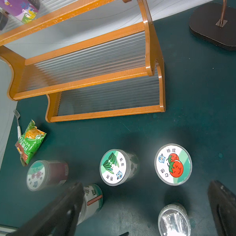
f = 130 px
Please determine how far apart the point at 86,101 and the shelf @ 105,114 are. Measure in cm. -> Around 13.1 centimeters, point to point.
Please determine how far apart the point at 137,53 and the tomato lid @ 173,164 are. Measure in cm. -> Around 26.9 centimeters, point to point.
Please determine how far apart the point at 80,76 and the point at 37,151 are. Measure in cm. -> Around 41.1 centimeters, point to point.
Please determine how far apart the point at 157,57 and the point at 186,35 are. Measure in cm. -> Around 20.9 centimeters, point to point.
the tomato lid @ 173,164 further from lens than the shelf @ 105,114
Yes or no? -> No.
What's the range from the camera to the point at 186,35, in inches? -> I'd estimate 17.2 inches.
